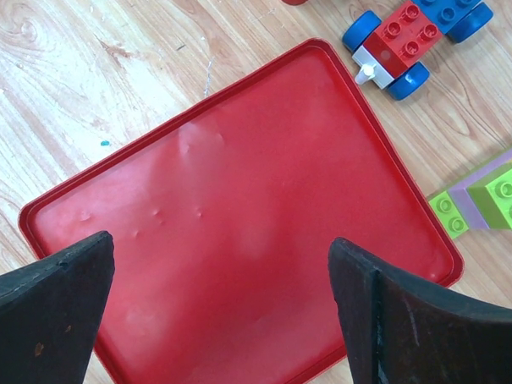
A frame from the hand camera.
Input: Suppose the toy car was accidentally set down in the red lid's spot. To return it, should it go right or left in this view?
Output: right
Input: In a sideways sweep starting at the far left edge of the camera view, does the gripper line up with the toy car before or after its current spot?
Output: after
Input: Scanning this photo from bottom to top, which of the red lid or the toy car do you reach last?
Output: the toy car
